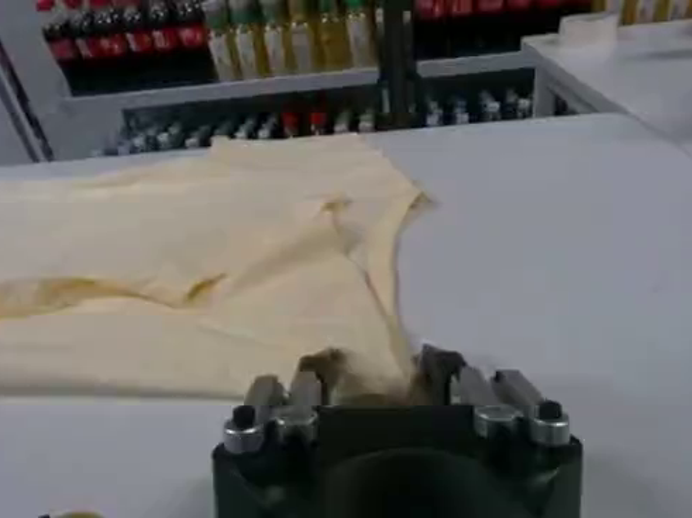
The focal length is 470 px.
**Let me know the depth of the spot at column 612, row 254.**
0.286 meters.

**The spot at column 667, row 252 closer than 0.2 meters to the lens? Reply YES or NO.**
NO.

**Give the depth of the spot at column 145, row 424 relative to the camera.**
0.220 meters.

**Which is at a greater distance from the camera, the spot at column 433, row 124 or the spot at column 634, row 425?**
The spot at column 433, row 124.

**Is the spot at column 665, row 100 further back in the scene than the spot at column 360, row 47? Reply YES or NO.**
NO.

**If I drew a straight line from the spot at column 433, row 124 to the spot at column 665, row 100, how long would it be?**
0.762 meters.

